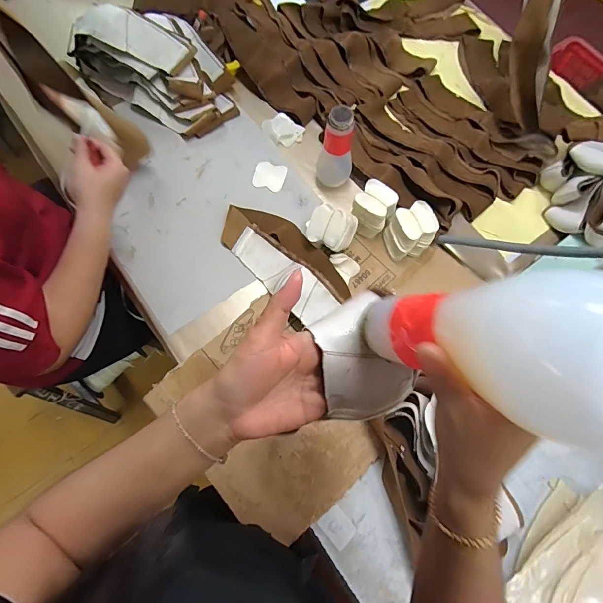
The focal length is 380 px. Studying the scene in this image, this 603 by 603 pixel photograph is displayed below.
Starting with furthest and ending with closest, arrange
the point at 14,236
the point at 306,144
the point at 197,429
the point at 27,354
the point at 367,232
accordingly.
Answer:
the point at 306,144, the point at 367,232, the point at 14,236, the point at 27,354, the point at 197,429

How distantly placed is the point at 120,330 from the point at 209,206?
325 millimetres

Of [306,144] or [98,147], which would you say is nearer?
[98,147]

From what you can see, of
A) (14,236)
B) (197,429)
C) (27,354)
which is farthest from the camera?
(14,236)

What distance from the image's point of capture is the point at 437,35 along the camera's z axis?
3.004ft

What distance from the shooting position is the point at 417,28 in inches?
35.99

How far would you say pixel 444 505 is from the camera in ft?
0.807

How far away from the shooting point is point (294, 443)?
2.011 feet

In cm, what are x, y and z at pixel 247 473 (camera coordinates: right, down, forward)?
(-8.4, 26.9, 59.2)

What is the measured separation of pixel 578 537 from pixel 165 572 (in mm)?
603

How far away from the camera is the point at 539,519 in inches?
22.35

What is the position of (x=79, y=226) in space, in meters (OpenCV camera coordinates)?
(-0.334, -0.113, 0.571)

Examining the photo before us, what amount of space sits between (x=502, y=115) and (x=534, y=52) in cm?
18.6

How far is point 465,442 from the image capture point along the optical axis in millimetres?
219

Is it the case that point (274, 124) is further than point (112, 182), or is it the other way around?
point (274, 124)

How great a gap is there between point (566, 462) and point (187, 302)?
0.704 metres

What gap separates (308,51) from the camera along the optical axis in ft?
2.802

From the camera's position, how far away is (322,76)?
2.761 ft

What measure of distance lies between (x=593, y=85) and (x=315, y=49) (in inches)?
35.78

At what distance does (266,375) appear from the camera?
26.9cm

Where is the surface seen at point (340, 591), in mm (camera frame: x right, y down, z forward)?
(56, 418, 547)

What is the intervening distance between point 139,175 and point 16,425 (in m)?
1.109

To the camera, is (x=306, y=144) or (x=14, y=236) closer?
(x=14, y=236)
